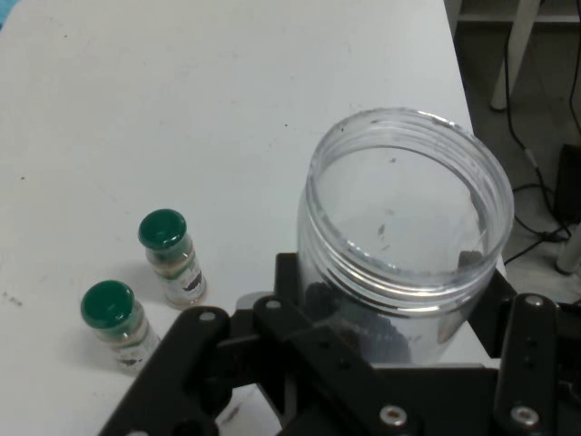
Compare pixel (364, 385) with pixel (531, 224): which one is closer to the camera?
pixel (364, 385)
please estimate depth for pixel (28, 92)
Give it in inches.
26.2 inches
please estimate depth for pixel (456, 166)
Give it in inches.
7.2 inches
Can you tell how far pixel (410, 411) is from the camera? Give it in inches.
3.7 inches
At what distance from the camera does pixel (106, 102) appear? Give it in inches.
25.6 inches
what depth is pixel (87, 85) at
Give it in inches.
26.2 inches
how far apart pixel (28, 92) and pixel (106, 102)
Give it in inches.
4.0 inches
